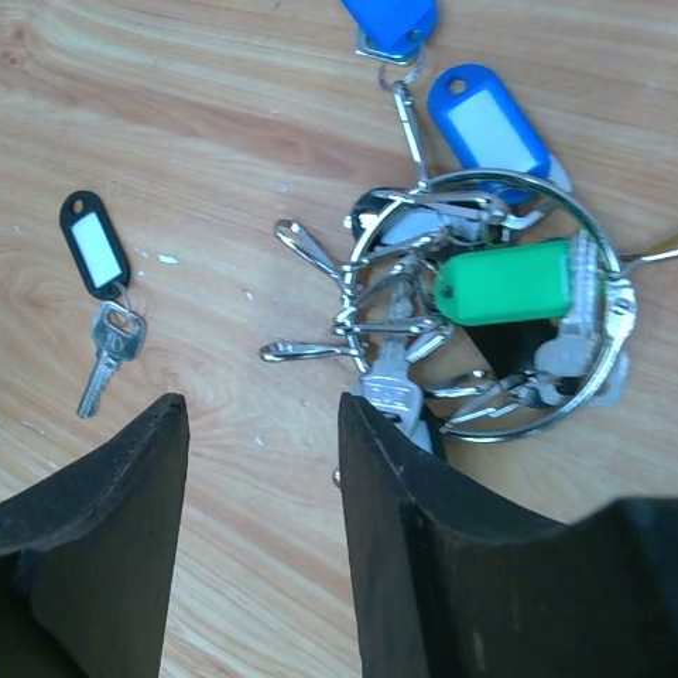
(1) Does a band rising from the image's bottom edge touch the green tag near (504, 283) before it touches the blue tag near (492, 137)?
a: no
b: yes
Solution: b: yes
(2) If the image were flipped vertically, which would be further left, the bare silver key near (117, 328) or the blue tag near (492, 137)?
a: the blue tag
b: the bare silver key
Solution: b: the bare silver key
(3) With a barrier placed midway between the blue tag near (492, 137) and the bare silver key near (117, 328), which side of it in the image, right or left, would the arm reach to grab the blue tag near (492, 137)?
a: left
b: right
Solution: b: right
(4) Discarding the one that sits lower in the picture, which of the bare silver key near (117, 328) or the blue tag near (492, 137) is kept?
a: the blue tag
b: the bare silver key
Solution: a: the blue tag
